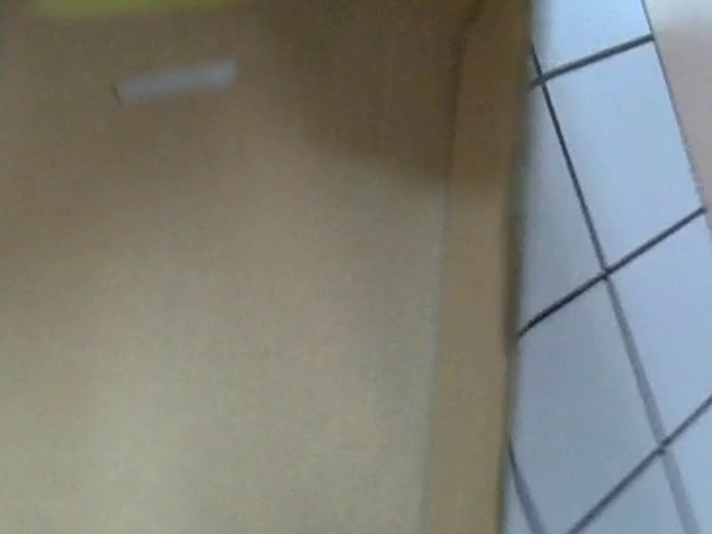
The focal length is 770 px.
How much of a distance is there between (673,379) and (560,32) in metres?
0.189

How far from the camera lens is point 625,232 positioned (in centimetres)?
38.8

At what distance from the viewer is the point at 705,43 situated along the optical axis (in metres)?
0.396

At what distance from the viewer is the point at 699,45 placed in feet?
1.311

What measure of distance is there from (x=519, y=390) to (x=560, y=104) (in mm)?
140

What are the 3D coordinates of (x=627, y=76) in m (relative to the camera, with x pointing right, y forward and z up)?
(0.142, 0.401, 0.100)

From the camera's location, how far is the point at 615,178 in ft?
1.270

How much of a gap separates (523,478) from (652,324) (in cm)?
12.0

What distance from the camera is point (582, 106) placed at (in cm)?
38.0

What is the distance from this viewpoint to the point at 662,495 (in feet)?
1.254

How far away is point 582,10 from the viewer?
1.269ft

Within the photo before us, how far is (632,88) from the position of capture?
1.320 feet

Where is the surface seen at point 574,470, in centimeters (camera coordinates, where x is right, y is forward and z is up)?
(10.3, 34.9, -9.6)

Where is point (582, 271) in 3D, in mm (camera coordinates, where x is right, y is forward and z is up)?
(110, 366, -2)

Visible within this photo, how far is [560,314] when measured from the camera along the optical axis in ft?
1.167

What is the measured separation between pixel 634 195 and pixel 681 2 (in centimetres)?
10.4
